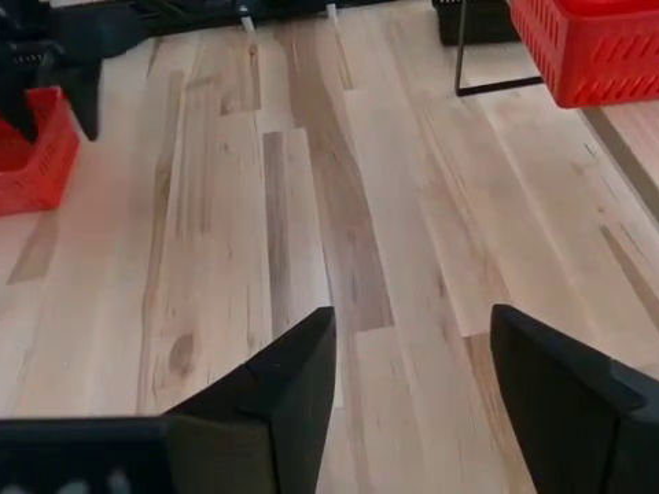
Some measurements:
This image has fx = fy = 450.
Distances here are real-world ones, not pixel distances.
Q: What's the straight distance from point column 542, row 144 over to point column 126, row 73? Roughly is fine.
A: approximately 0.49 metres
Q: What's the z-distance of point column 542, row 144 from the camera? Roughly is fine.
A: approximately 0.41 metres
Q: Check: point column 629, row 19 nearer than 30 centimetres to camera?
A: yes
